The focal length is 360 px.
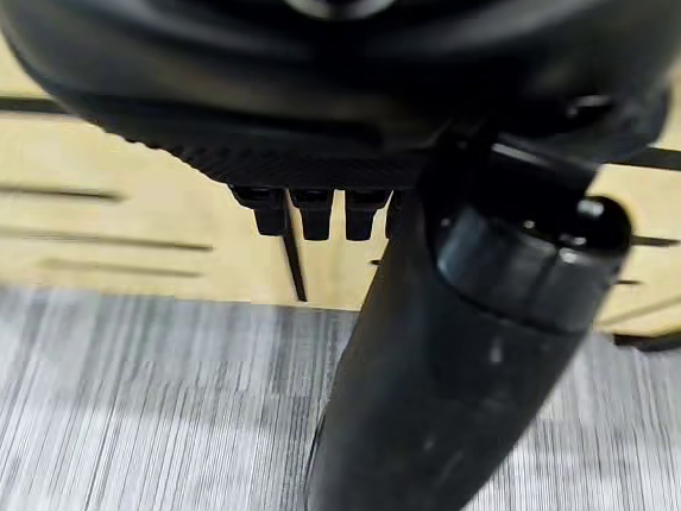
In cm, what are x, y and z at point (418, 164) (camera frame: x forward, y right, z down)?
(6.9, 1.5, -1.7)

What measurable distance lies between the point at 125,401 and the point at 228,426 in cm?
18.5

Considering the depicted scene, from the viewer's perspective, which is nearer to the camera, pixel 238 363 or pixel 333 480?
pixel 333 480

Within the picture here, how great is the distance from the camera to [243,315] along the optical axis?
0.670 m

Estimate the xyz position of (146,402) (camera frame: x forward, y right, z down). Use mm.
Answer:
(606, -330, 252)

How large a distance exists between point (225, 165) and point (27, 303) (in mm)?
838

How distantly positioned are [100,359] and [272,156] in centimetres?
73.1

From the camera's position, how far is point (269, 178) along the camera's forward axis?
0.275 feet

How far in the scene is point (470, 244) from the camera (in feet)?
0.159

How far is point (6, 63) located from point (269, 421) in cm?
55.5

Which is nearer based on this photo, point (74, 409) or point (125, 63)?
point (125, 63)

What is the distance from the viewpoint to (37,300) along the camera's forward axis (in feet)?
2.253

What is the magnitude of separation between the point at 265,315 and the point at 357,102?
64.9 centimetres

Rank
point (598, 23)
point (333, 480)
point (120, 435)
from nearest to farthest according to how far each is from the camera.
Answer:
point (598, 23)
point (333, 480)
point (120, 435)

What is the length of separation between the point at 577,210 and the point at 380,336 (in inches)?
1.36

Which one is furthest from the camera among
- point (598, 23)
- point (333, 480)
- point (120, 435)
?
point (120, 435)

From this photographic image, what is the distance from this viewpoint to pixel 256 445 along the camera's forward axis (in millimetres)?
576

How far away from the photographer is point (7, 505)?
1.766 ft

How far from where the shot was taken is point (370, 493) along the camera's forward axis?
0.237ft

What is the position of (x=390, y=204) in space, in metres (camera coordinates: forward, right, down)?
(0.133, 0.019, -0.018)

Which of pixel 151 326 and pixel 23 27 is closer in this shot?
pixel 23 27

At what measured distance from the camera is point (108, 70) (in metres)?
0.050

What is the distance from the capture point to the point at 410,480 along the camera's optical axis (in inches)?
2.65
